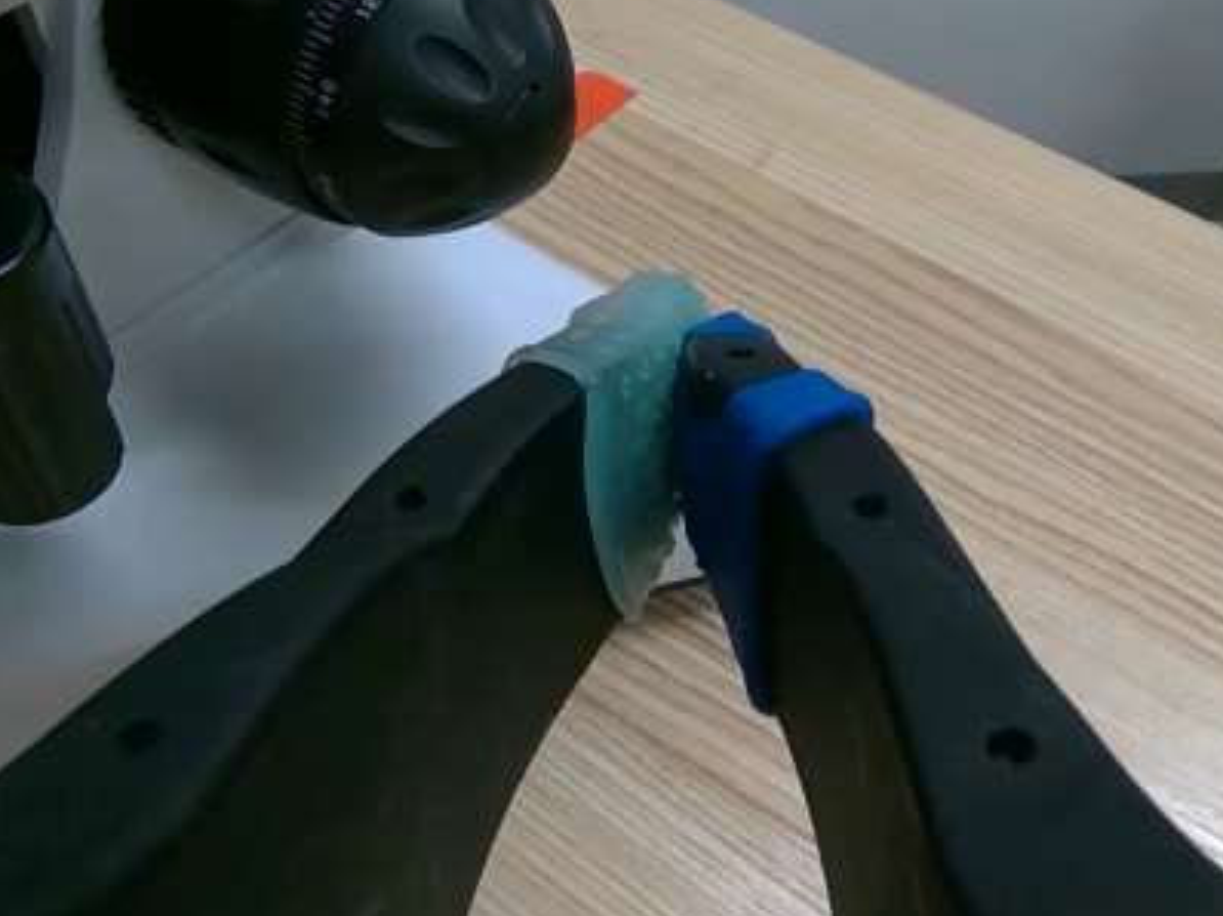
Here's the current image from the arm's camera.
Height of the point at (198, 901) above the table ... 0.169 m
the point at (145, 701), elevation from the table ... 0.170 m
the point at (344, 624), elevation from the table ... 0.168 m
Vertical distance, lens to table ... 0.238 m
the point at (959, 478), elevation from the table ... 0.000 m
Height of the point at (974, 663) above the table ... 0.172 m
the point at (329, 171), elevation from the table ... 0.122 m
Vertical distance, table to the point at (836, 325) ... 0.000 m
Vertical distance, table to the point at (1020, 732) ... 0.174 m
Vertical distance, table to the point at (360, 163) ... 0.125 m
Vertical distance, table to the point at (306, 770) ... 0.165 m
